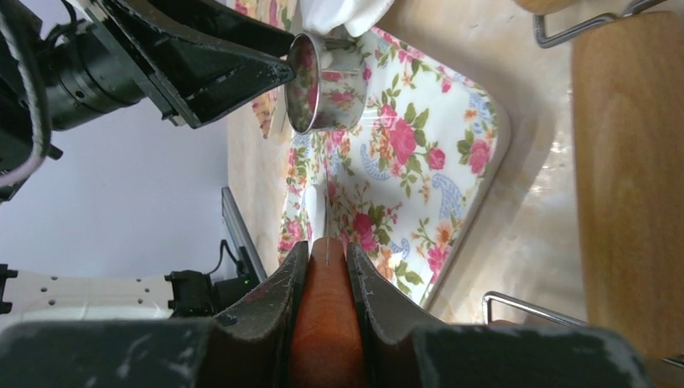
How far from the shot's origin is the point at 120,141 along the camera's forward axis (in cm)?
71.5

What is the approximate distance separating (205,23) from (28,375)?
0.966 feet

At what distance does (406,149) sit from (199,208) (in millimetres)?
752

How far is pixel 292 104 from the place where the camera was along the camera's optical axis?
0.288 metres

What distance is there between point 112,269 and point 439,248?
34.42 inches

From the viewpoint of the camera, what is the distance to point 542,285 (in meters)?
0.149

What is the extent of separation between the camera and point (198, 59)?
0.245 metres

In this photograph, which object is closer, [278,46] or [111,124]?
[278,46]

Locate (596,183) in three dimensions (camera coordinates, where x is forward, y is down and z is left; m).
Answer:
(0.099, -0.003, -0.070)

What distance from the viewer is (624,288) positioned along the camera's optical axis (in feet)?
0.319

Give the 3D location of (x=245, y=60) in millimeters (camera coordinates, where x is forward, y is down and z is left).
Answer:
(253, -93, 68)

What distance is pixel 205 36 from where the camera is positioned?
0.241 meters

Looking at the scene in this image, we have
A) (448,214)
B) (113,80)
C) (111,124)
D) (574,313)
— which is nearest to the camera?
(574,313)

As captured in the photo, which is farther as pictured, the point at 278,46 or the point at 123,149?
the point at 123,149

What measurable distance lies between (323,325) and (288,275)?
30mm

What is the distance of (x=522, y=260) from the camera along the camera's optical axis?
0.513 feet

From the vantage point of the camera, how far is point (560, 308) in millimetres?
143

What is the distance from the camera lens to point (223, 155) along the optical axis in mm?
827

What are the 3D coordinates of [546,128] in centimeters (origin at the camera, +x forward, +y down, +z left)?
(14.1, -2.6, -8.0)

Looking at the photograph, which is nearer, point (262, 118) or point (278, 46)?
point (278, 46)

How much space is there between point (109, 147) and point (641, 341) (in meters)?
0.832

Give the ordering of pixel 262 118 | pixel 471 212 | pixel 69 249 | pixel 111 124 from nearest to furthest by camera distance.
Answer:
1. pixel 471 212
2. pixel 262 118
3. pixel 111 124
4. pixel 69 249

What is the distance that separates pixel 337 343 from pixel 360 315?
0.039 ft
